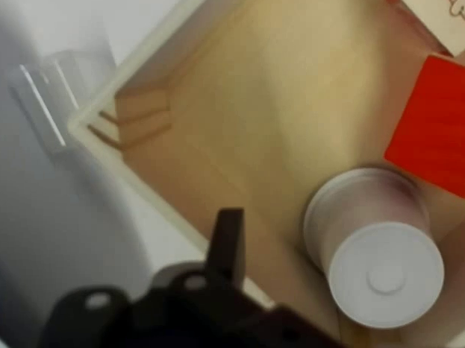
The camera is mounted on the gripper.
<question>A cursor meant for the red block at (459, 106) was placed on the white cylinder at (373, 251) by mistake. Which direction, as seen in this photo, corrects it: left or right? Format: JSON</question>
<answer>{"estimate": "right"}</answer>
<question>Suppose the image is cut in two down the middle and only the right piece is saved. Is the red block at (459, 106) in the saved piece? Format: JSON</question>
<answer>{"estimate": "yes"}</answer>
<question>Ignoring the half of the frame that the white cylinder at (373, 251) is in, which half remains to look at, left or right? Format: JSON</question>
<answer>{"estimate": "left"}</answer>
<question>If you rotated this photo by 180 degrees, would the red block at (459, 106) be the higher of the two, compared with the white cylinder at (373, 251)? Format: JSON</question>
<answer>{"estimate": "no"}</answer>
